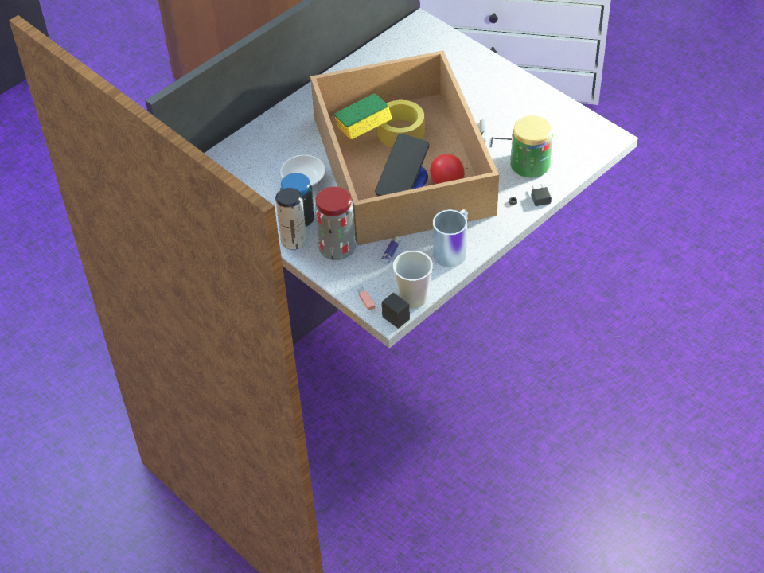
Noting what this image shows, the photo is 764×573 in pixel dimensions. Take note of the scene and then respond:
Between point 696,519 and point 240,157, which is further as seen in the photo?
point 696,519

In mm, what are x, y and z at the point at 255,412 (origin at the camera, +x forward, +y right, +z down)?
(2675, -244, 244)

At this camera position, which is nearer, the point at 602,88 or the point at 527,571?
the point at 527,571

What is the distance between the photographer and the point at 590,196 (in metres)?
4.088

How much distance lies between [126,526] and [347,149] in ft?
3.701

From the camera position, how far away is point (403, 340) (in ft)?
12.343

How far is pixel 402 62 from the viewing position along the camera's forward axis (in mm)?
3012

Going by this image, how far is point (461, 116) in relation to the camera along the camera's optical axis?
115.99 inches

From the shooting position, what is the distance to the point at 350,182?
2776 mm

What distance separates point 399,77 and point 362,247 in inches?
17.53

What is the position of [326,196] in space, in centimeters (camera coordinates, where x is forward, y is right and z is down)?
(271.7, -10.9, -17.8)

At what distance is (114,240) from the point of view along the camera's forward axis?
270.4 centimetres

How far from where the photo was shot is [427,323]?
3.797 m

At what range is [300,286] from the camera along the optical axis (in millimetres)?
3625

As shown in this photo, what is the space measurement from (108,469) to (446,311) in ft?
3.304

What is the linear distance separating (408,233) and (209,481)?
0.796 m

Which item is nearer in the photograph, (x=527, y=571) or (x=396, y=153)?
(x=396, y=153)
